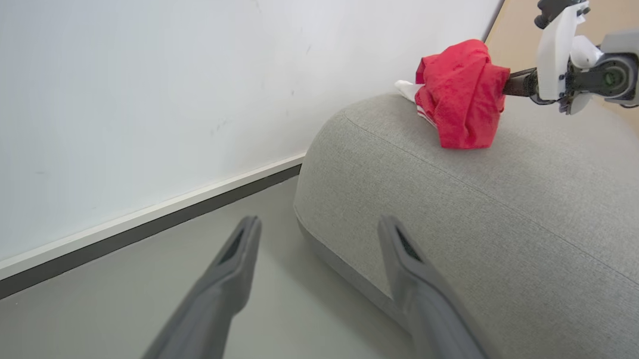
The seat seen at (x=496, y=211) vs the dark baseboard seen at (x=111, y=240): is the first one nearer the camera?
yep
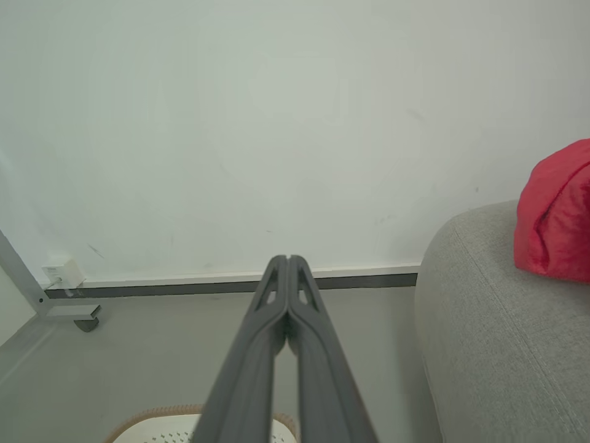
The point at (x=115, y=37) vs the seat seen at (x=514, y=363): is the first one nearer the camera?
nope
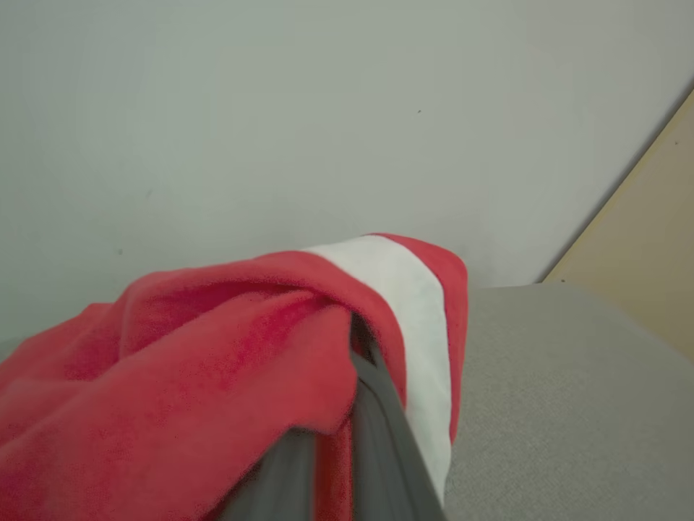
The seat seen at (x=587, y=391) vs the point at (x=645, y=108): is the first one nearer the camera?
yep
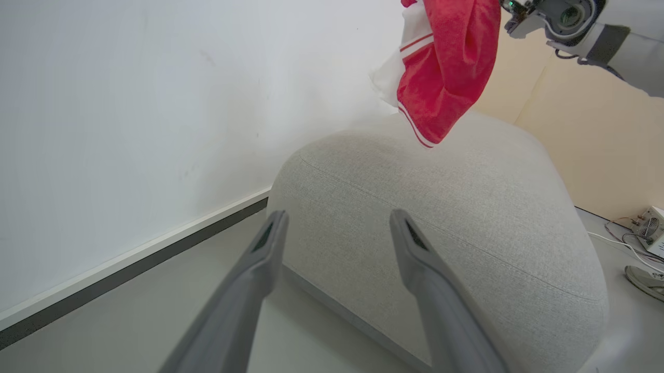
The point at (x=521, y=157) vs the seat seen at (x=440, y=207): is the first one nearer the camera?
nope
